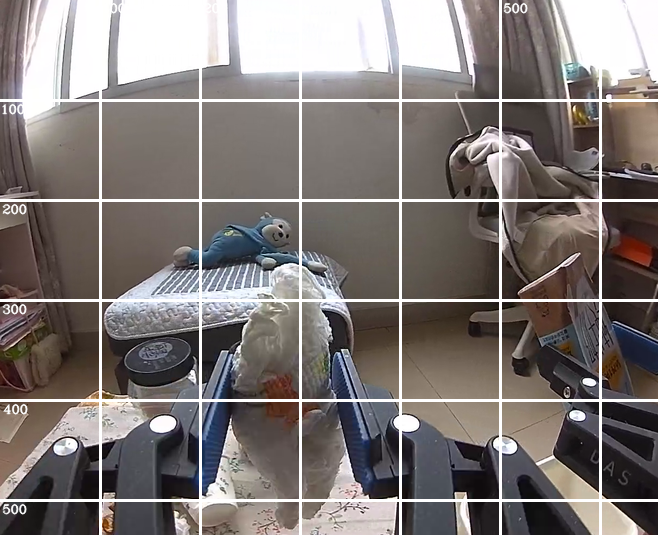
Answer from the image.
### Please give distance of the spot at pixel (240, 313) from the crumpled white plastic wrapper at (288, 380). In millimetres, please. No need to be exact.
approximately 593 mm

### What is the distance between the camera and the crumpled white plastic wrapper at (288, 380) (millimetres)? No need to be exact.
approximately 100 mm

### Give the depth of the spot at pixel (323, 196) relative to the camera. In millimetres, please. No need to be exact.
approximately 1256 mm

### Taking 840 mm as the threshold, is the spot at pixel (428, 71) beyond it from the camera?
yes

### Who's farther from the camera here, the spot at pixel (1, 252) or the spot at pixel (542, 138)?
the spot at pixel (542, 138)

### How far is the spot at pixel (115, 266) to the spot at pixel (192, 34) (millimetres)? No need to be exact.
approximately 1012 mm

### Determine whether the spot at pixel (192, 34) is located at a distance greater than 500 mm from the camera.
yes

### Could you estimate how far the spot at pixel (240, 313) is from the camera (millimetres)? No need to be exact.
approximately 666 mm

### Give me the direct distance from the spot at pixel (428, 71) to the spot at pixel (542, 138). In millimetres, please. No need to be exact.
approximately 580 mm

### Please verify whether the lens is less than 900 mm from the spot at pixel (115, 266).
no

